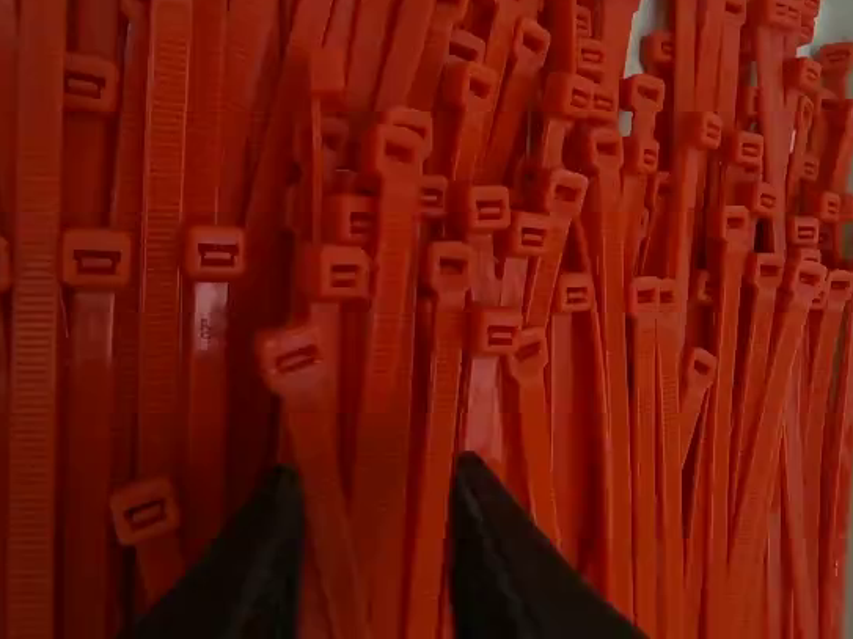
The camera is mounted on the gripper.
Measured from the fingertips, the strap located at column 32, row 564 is 1.9 in away.
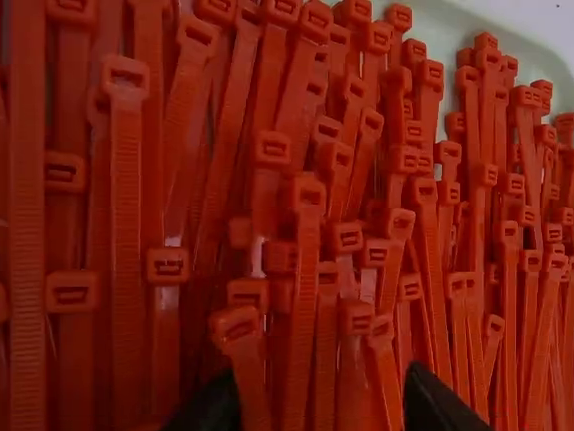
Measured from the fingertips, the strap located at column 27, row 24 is 4.0 in away.
